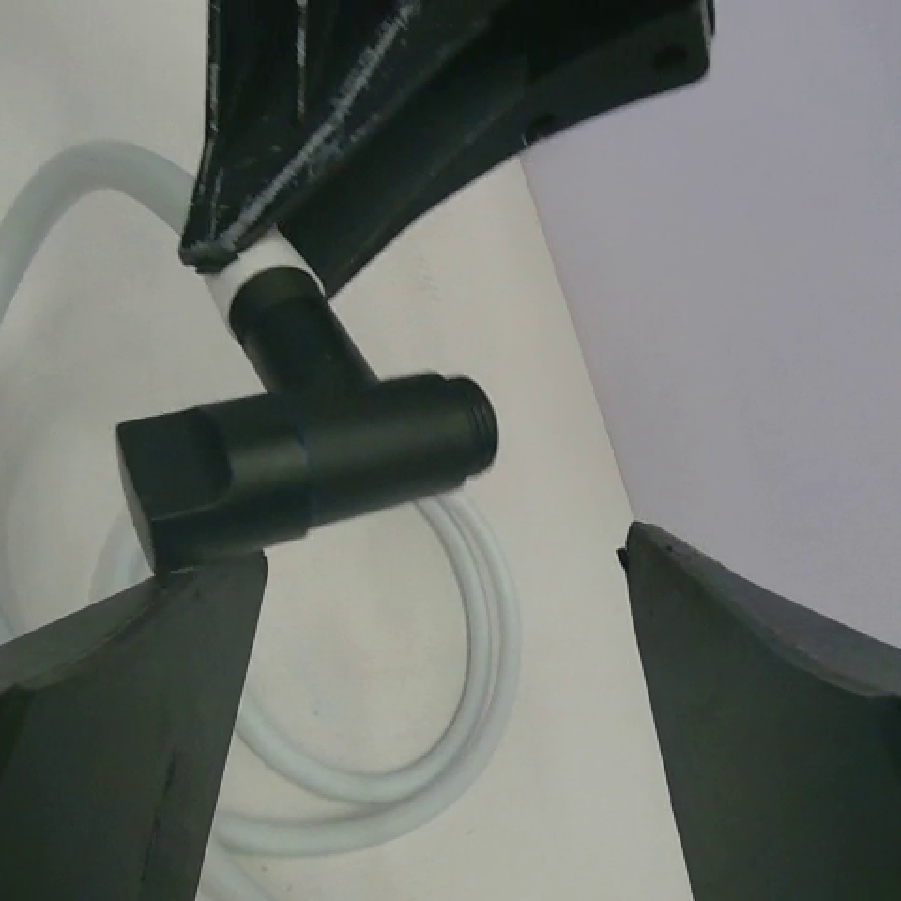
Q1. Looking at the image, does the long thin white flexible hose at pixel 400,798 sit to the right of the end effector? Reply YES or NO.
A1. NO.

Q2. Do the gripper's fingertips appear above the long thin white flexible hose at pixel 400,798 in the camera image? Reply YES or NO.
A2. YES.

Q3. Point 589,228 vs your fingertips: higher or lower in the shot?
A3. In the shot, point 589,228 appears higher than the fingertips.

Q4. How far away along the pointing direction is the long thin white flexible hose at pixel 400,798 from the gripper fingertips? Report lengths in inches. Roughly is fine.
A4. About 1 inch.

